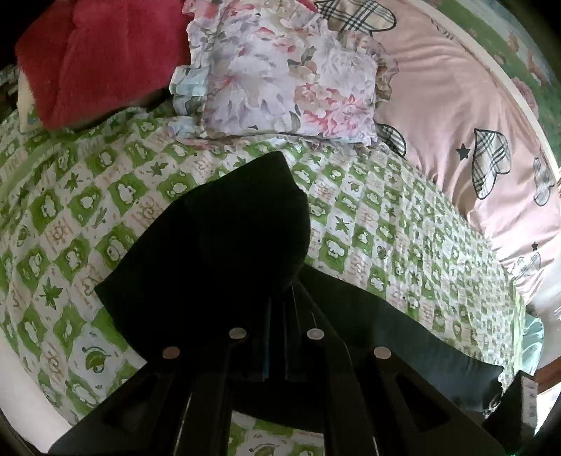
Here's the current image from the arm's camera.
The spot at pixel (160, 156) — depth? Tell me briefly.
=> From the lens, the spot at pixel (160, 156) is about 9.2 in away.
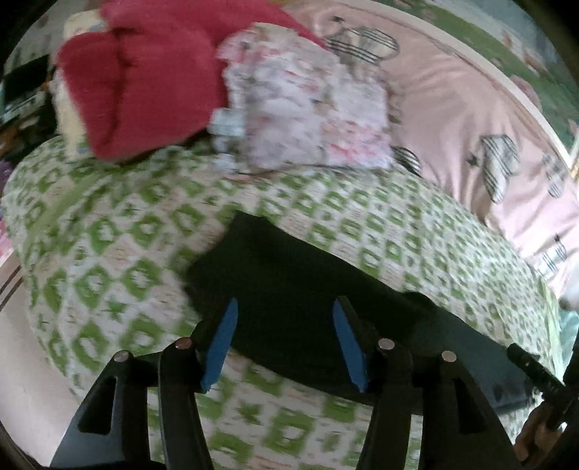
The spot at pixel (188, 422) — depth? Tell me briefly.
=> From the lens, the spot at pixel (188, 422) is about 1.6 in away.
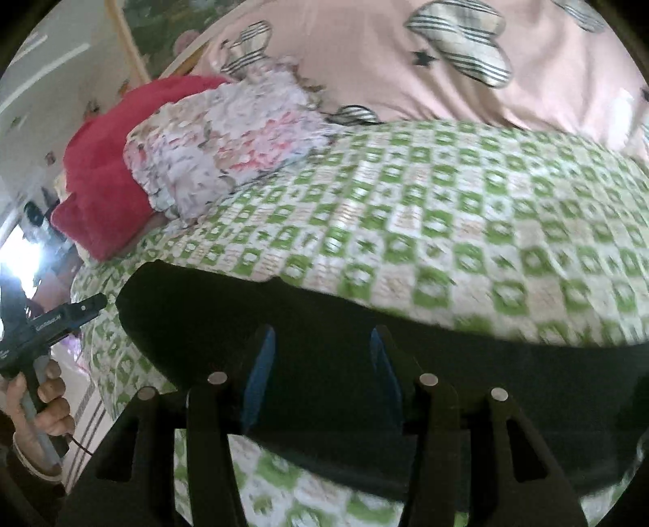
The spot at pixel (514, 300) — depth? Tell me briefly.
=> From the lens, the spot at pixel (514, 300) is about 7.2 in away.
